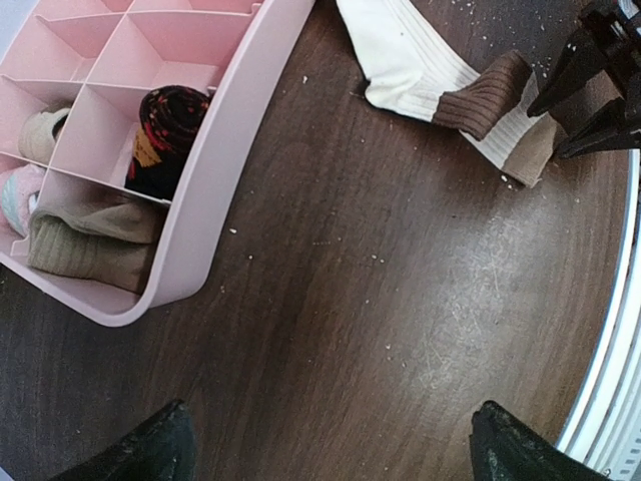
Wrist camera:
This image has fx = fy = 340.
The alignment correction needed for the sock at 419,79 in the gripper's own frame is 63 mm right and 110 mm up.
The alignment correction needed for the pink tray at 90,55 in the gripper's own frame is 225 mm left and 160 mm up.
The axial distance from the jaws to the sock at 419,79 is 188 mm.
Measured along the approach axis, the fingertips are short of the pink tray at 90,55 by 213 mm.
